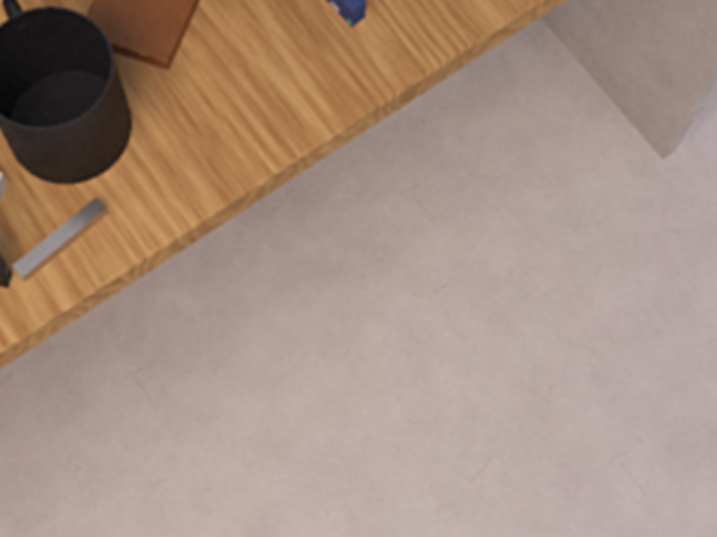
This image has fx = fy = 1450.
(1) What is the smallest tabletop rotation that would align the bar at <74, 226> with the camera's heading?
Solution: 43 deg
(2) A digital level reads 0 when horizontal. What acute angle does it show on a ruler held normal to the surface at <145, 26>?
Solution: 90 deg
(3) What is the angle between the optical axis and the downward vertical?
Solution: 18 deg
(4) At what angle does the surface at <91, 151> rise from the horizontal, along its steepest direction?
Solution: 90 deg
